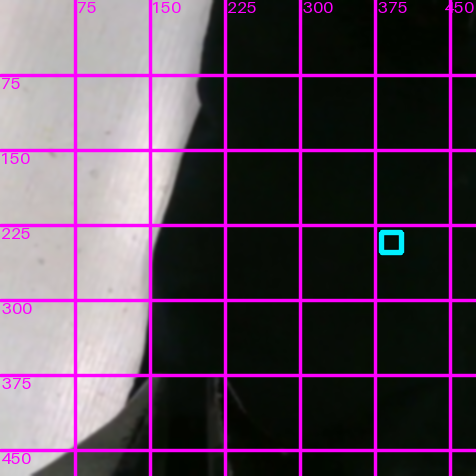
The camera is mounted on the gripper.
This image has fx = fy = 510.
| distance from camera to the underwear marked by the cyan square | 20.3 centimetres |
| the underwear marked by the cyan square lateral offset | 7.9 centimetres right |
